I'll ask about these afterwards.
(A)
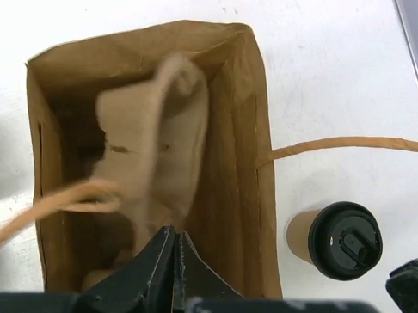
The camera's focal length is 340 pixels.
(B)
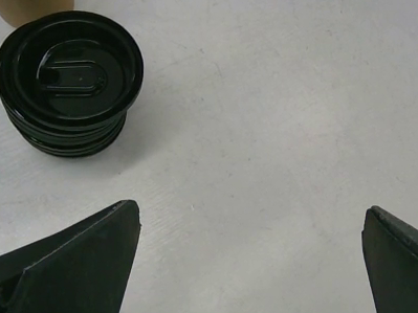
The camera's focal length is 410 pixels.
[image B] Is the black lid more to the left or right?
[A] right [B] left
B
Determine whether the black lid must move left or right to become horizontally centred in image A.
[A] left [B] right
A
